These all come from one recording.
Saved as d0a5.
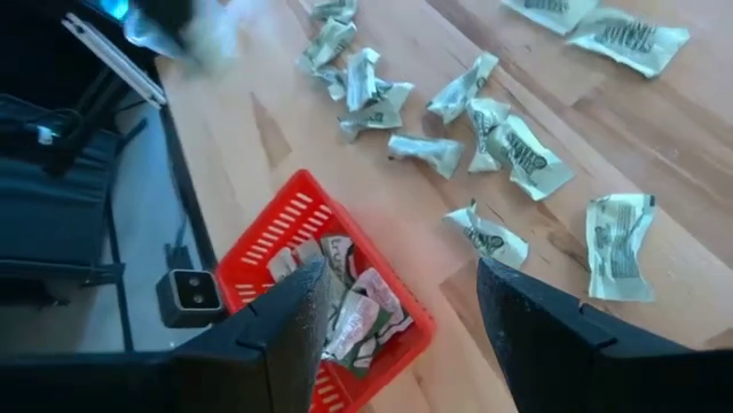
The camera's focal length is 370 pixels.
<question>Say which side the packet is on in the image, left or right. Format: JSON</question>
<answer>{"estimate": "right"}</answer>
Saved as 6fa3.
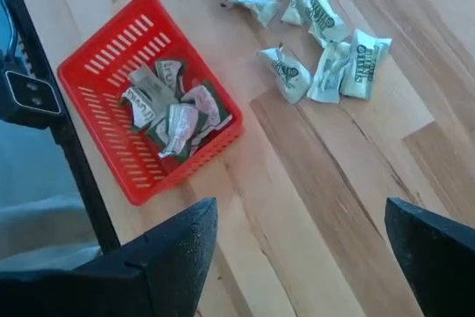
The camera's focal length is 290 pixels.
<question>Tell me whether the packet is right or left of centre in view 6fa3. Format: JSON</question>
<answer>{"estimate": "right"}</answer>
